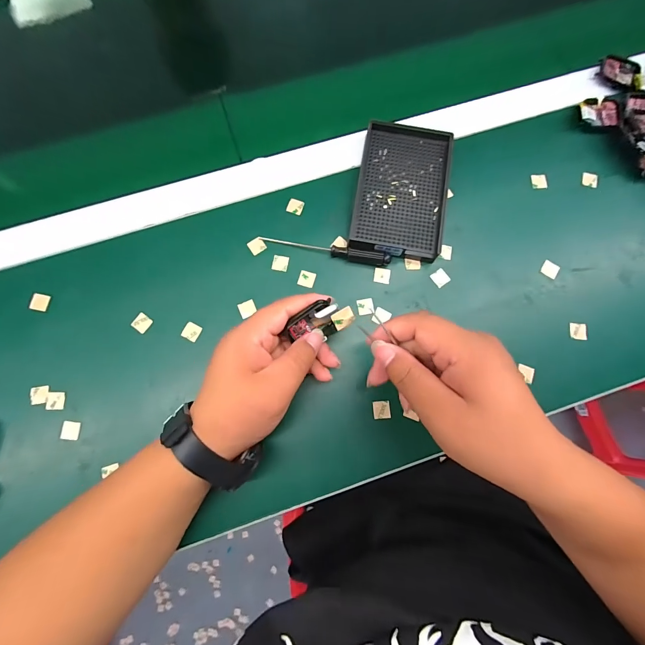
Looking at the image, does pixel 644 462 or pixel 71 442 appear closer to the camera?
pixel 71 442

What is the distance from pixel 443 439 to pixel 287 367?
115 millimetres

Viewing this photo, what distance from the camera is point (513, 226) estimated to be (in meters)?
0.338

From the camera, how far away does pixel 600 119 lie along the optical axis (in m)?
0.350

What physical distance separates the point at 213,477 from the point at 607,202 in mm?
466

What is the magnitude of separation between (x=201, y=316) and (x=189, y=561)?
3.075 feet

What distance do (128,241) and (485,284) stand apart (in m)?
0.367

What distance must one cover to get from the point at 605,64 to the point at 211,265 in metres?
0.504

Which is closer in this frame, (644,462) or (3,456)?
(3,456)

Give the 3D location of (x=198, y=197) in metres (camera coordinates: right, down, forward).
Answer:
(-0.131, -0.133, 0.340)

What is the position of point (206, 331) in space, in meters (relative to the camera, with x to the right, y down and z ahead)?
(-0.112, 0.007, 0.320)

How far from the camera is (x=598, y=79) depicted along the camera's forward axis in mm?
363

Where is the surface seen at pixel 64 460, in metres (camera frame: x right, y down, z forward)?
(-0.230, 0.121, 0.301)

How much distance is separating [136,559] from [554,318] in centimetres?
40.5

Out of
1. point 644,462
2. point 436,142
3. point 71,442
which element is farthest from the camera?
point 644,462

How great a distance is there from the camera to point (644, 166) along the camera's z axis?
342 mm

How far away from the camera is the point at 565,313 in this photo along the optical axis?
12.72 inches

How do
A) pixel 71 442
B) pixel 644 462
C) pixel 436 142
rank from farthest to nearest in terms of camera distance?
pixel 644 462
pixel 436 142
pixel 71 442

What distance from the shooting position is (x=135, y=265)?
1.083 feet

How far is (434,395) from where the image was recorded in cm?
20.8

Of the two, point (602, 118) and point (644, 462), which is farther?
point (644, 462)

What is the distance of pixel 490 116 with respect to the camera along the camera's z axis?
0.355m

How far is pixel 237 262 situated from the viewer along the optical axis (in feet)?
1.087
